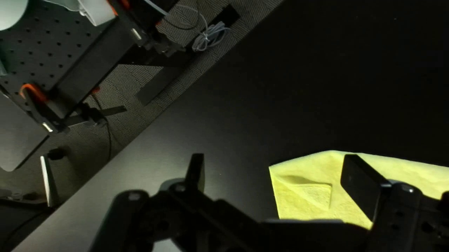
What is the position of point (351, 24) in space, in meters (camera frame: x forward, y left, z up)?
(0.468, -0.228, 0.188)

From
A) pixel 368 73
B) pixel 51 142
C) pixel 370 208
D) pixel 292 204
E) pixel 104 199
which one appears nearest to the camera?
pixel 370 208

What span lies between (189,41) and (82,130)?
0.85m

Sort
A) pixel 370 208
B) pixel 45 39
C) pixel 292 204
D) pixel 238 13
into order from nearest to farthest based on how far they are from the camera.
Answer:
pixel 370 208 → pixel 45 39 → pixel 292 204 → pixel 238 13

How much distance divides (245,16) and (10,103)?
996 mm

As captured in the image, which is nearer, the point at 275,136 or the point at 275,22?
the point at 275,22

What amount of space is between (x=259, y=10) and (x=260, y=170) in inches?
35.45

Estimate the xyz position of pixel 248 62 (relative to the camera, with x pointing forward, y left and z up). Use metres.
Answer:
(0.506, -0.045, 0.128)

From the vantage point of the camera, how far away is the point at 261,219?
578 millimetres

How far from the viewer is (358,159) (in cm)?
14.8

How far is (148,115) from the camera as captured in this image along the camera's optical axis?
1.44 metres

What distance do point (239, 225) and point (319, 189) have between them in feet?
1.62

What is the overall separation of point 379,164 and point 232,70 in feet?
1.13

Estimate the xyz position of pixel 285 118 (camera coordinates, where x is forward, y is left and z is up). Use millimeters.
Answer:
(521, -120, 19)

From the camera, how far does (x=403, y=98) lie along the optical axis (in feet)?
1.59

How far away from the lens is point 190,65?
1324mm

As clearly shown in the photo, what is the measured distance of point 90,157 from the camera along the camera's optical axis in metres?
1.56

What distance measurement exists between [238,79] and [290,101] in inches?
4.40

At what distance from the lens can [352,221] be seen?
0.55m

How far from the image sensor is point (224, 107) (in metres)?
0.53

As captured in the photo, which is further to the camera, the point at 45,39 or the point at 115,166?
the point at 115,166

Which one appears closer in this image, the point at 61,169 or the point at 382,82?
the point at 382,82

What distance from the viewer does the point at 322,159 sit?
0.52m
